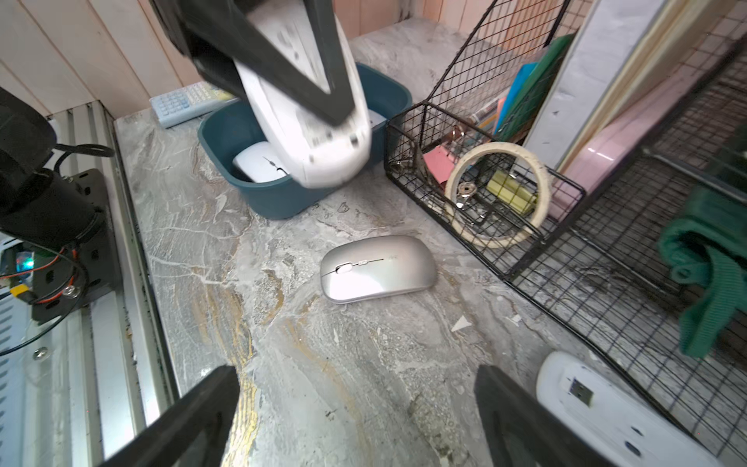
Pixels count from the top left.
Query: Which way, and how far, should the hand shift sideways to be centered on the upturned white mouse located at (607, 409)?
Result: right 166 mm
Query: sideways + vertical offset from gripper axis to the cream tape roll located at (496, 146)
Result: right 126 mm, up 44 mm
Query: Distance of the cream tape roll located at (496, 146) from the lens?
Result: 245 mm
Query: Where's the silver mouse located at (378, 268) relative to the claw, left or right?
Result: right
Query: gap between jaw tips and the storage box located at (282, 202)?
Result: 217 mm
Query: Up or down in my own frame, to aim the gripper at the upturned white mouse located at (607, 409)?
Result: down
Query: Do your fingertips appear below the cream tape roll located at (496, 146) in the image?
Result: yes
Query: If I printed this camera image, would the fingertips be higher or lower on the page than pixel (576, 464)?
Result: higher
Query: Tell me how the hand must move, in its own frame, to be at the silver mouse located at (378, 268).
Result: right 15 mm, down 50 mm, forward 140 mm
